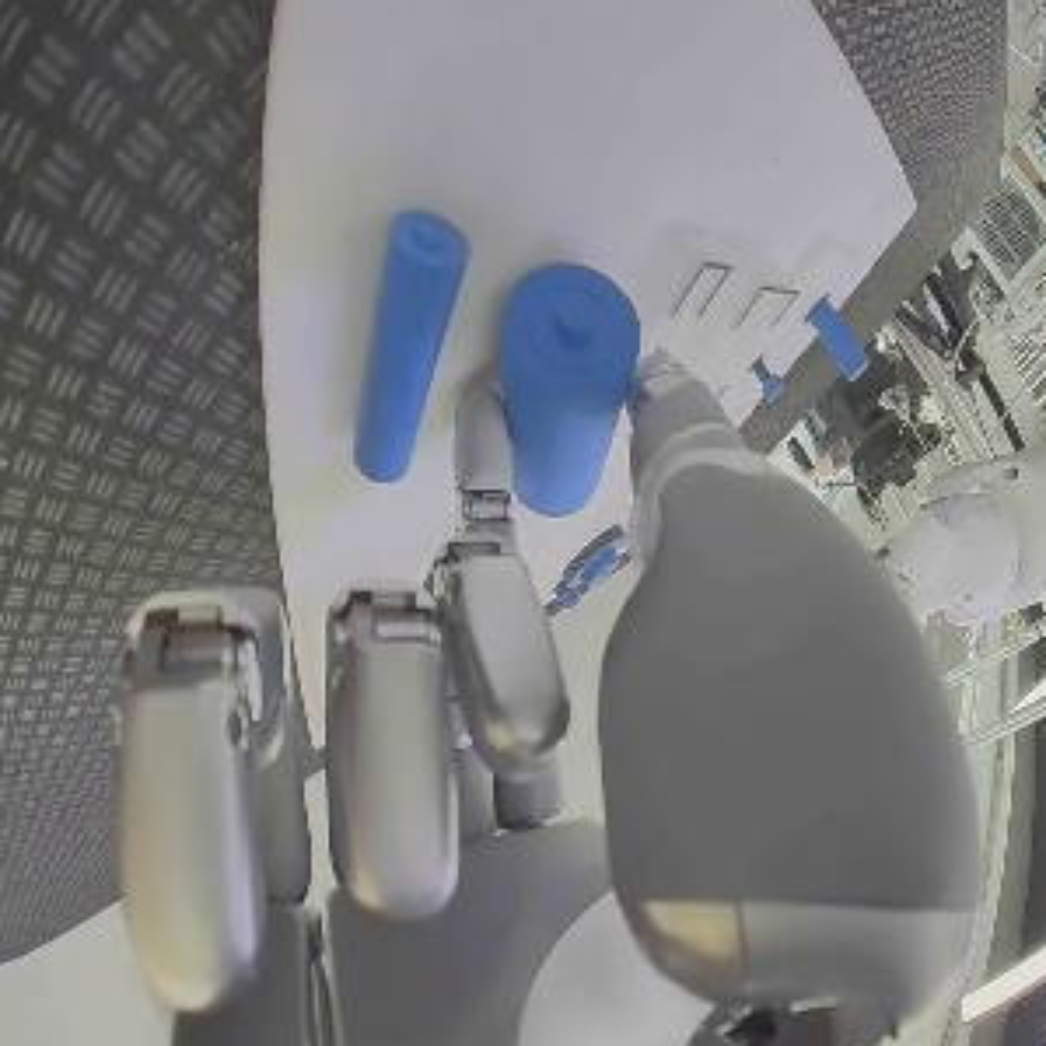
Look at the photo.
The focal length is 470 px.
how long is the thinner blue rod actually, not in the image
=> 49 millimetres
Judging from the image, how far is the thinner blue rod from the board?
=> 52 millimetres
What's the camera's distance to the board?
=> 62 millimetres
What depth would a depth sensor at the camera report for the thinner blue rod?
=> 79 millimetres
